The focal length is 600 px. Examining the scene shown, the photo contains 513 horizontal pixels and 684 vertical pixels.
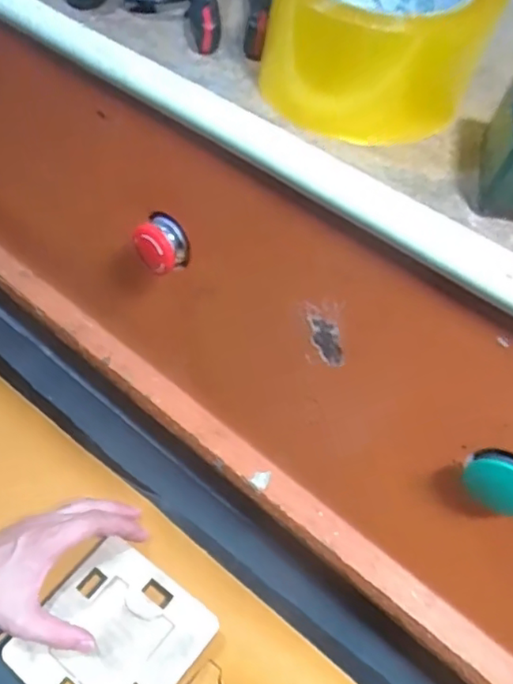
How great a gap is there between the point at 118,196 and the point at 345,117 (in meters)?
0.161

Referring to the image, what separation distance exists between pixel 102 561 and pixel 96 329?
0.720ft

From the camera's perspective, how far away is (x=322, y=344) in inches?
15.82

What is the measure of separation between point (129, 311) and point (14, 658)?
0.316m

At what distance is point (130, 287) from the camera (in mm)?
514

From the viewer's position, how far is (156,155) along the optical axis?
0.403m

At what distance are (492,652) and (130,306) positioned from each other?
1.271 feet

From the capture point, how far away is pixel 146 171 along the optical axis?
417 millimetres

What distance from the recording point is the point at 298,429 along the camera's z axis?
47.8 cm

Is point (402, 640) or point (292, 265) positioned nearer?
point (292, 265)

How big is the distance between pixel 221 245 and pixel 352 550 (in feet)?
0.843

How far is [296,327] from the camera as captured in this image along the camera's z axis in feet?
1.368

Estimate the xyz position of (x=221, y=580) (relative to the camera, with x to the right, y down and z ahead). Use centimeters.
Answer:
(-3.5, 22.0, 53.3)

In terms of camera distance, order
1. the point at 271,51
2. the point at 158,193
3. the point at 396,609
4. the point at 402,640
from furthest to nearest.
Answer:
the point at 402,640, the point at 396,609, the point at 158,193, the point at 271,51

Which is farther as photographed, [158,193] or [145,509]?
[145,509]

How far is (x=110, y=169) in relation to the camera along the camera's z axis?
1.438 ft

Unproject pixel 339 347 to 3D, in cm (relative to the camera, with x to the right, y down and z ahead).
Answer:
(4.5, 0.7, 39.6)

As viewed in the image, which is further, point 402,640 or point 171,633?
point 402,640

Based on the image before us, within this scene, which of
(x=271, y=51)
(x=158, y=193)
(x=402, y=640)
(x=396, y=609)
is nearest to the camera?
(x=271, y=51)

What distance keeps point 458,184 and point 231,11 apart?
0.704 feet

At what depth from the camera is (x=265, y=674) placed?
48.9cm

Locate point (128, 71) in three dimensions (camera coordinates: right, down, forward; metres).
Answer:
(-0.081, -0.156, 0.373)

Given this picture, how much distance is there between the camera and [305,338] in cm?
41.3
